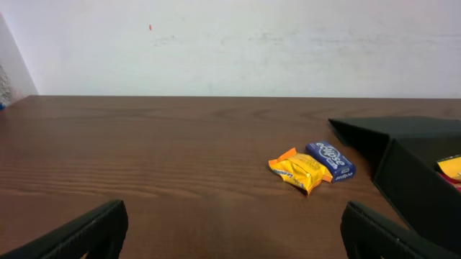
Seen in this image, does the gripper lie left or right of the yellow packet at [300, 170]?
left
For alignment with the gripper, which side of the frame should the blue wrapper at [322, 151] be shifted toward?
left
